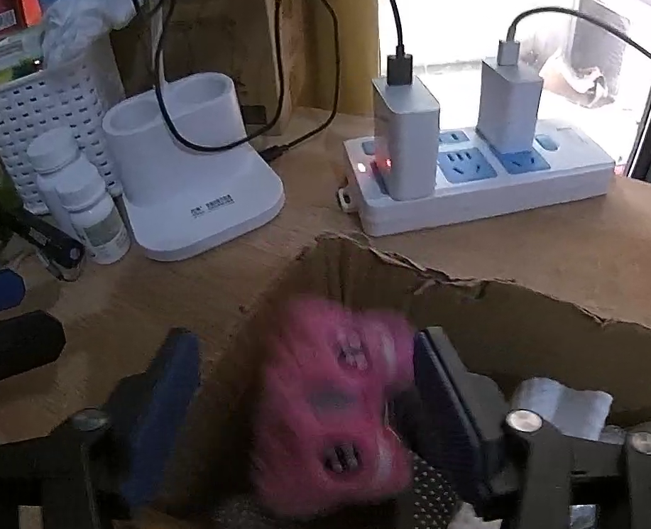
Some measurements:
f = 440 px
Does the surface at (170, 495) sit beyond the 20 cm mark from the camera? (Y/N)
N.
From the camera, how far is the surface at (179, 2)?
26.4 cm.
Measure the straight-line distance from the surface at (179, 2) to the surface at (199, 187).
14.0 cm.
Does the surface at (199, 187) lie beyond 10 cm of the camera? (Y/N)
Y.
